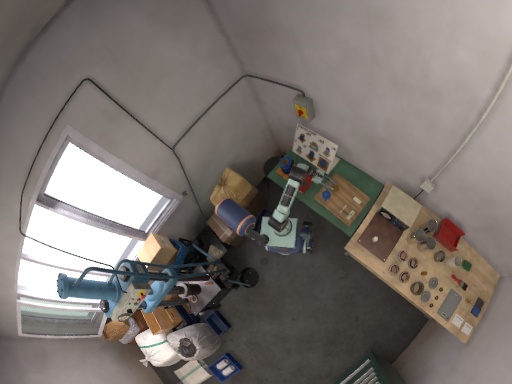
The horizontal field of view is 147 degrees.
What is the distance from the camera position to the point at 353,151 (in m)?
1.438

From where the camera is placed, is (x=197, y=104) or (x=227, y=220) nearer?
(x=227, y=220)

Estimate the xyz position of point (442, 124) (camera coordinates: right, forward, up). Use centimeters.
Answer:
(87.4, 60.3, 31.6)

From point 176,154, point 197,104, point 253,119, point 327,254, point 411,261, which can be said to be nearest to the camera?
point 411,261

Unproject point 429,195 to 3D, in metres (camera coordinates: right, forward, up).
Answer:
(1.231, 1.037, -0.025)

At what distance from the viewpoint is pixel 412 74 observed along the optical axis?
21.84 inches

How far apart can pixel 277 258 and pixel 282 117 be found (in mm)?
1603

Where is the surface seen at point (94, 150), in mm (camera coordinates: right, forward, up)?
(-1082, 1009, 278)

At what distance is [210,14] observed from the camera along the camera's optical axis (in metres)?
0.995

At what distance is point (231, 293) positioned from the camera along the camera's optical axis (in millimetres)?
2327

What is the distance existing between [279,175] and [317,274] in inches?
48.64

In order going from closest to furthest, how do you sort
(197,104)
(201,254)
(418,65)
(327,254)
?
(418,65) → (197,104) → (327,254) → (201,254)

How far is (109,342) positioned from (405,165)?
14.651 ft

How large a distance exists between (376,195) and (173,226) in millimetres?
1998

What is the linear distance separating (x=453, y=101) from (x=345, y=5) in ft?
1.953

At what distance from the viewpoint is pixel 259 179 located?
2.732 m

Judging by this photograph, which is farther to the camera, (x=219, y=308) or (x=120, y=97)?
(x=219, y=308)

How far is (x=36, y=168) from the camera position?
2.311 feet

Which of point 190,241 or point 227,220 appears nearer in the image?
point 227,220

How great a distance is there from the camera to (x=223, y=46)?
1.247 metres

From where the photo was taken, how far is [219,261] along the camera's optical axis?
1.976 metres

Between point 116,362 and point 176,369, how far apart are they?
1.012 metres

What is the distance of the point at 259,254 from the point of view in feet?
7.899
